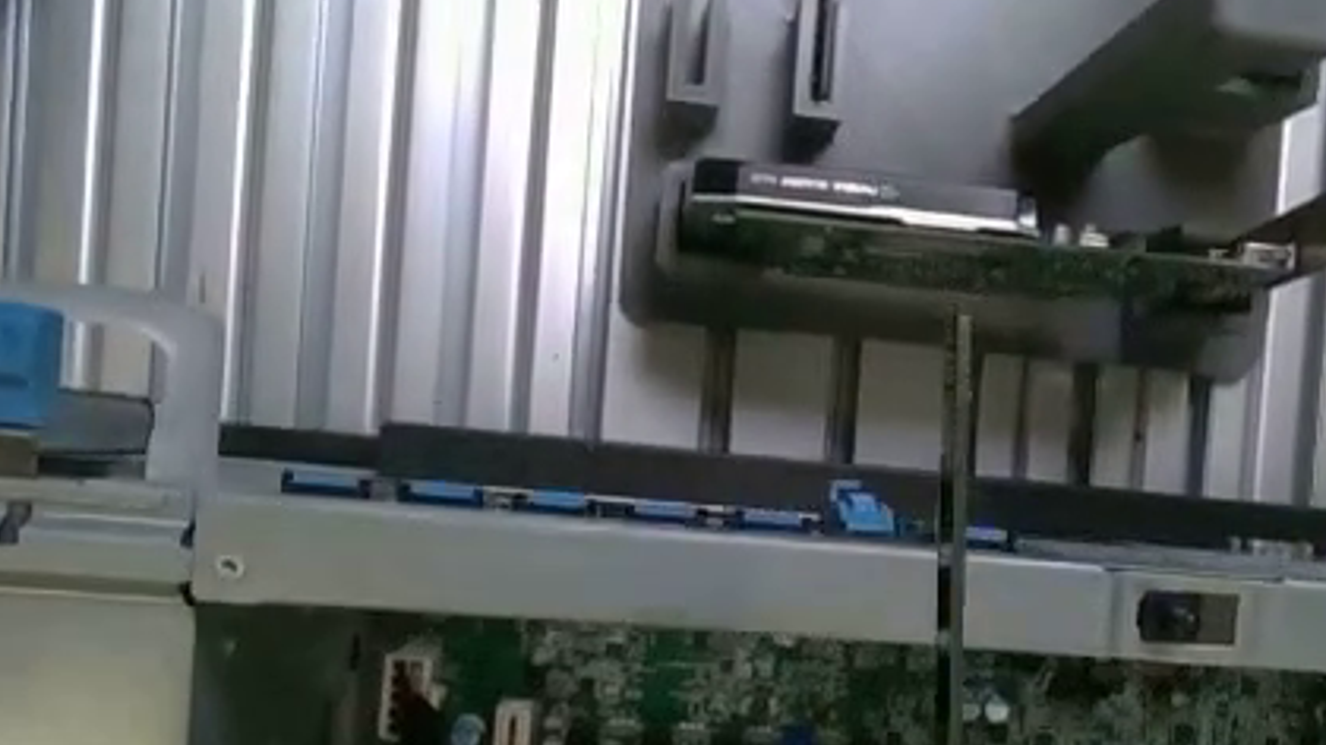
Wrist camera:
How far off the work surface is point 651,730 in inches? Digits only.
0.8
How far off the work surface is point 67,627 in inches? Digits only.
6.5
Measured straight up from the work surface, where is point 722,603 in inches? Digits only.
6.6
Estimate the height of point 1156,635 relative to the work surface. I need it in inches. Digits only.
6.6
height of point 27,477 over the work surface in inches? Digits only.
6.4
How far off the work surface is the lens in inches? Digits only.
15.1
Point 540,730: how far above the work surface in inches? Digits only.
0.7
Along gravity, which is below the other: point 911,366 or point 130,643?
point 911,366
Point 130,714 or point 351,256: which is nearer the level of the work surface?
point 351,256
